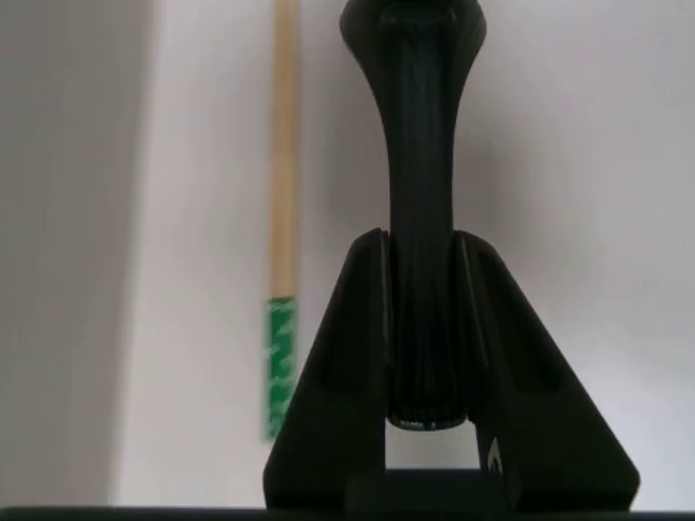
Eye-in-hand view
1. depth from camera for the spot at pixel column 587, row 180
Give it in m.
The camera is 0.225 meters from the spot at pixel column 587, row 180.
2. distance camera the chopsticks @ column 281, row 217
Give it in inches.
The depth is 10.0 inches.
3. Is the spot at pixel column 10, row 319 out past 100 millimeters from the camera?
Yes
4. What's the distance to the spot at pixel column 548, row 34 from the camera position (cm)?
I'd estimate 22.9 centimeters.
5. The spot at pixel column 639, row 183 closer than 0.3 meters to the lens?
Yes
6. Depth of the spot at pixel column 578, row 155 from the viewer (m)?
Around 0.226 meters.
